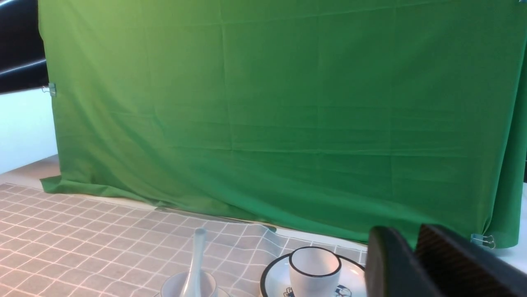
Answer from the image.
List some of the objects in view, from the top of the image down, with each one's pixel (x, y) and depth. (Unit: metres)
1. green cloth backdrop: [343, 119], 0.711 m
2. metal binder clip: [488, 242], 0.686 m
3. white cup: [314, 271], 0.550 m
4. white plate: [275, 281], 0.622 m

